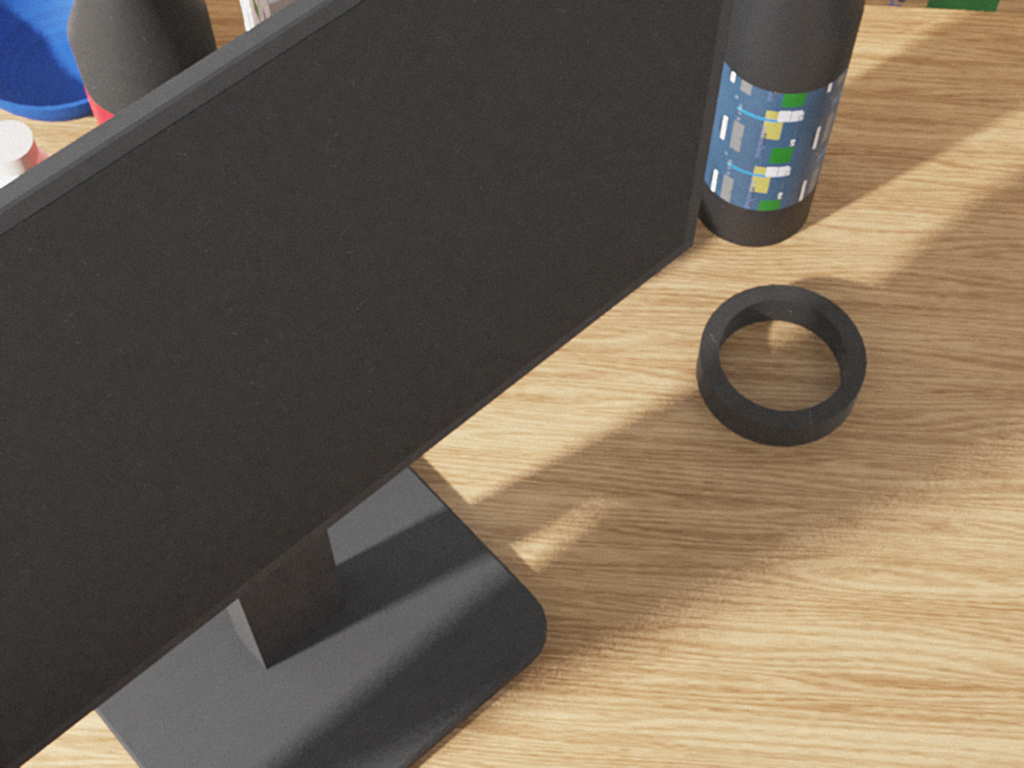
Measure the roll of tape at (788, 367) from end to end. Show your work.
Real size ≈ 9.7 cm
Opposite edges: (701, 339), (859, 391)
Size in pixels = √((859 - 701)² + (391 - 339)²) = 166 px
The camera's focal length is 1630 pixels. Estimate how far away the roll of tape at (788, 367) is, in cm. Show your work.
Distance = focal length · real size / size in pixels = 1630 · 9.7 / 166 = 95.2 cm
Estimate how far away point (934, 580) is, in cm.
91.5
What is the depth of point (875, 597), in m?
0.910
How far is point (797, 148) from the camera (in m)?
0.941
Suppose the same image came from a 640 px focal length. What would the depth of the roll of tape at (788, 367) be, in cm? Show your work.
Distance = focal length · real size / size in pixels = 640 · 9.7 / 166 = 37.4 cm
